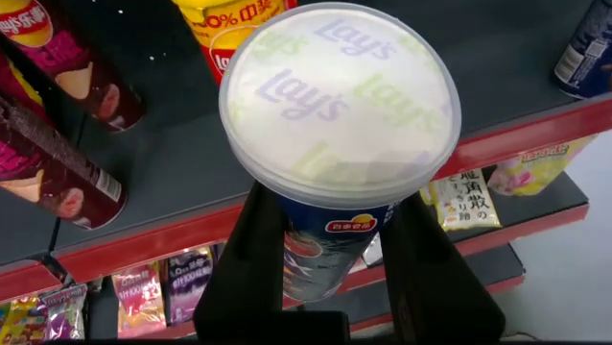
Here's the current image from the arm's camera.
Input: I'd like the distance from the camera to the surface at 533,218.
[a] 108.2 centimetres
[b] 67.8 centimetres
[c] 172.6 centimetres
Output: b
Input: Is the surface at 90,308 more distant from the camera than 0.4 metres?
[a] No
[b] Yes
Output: b
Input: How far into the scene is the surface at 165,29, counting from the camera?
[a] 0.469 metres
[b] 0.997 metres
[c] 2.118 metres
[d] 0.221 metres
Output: a
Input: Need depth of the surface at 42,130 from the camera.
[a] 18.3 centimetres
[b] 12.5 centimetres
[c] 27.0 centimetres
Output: c
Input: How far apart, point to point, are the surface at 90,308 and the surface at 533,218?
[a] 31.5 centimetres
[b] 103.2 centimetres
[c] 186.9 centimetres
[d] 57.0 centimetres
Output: b
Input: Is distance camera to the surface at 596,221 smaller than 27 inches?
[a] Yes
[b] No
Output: b
